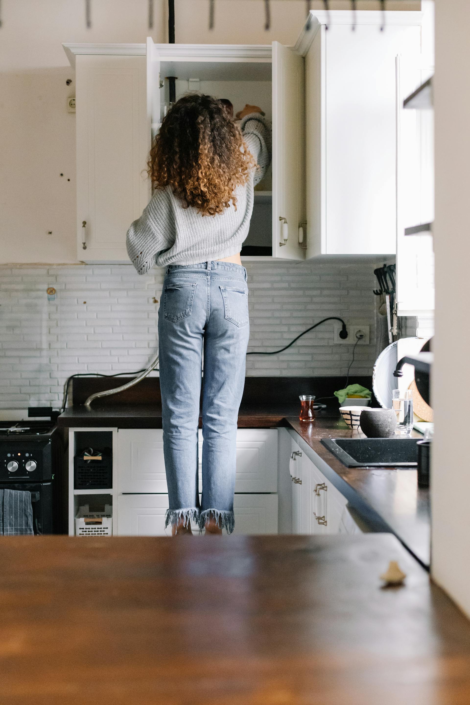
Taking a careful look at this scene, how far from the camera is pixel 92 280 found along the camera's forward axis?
10.1 feet

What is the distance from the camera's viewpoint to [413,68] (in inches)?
78.4

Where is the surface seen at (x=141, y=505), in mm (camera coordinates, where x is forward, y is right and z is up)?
(2576, -386, -630)

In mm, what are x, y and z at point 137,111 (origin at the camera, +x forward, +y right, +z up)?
(2695, -423, 1039)

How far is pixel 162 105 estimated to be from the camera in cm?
279

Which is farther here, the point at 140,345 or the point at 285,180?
the point at 140,345

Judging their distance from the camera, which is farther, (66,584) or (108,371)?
(108,371)

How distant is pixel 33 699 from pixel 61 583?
8.2 inches

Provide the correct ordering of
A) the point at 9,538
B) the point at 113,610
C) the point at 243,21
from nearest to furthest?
the point at 113,610
the point at 9,538
the point at 243,21

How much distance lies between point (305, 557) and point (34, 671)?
34cm

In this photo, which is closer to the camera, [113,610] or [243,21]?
[113,610]

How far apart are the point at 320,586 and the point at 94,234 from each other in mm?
2294

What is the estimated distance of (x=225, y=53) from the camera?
8.70 ft

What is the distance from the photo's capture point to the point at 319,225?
240cm

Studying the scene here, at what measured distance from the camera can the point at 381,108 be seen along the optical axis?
239 cm

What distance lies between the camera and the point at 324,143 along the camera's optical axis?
236 centimetres

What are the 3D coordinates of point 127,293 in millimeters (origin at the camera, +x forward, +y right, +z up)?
(3057, -526, 290)

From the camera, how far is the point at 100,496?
3.00 metres

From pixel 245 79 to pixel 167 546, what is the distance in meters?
2.66

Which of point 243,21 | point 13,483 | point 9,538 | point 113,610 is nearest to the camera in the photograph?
point 113,610

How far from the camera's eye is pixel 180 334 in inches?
84.8

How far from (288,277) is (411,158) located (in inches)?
44.5

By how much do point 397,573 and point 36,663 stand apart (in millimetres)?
403
